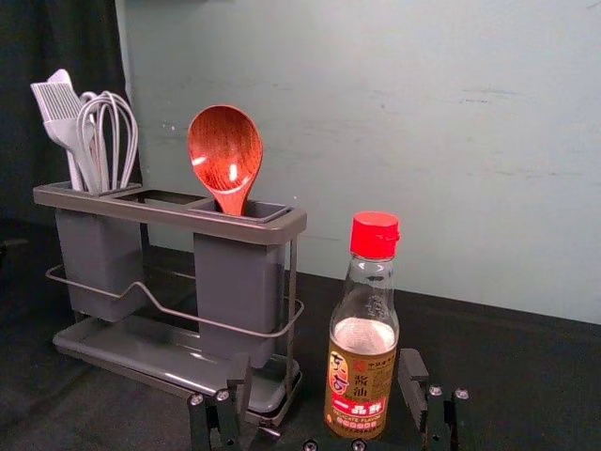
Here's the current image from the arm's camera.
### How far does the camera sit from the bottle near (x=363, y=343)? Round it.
10 in

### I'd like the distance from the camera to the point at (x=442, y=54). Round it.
27 in

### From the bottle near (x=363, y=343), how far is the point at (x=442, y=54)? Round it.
25 in

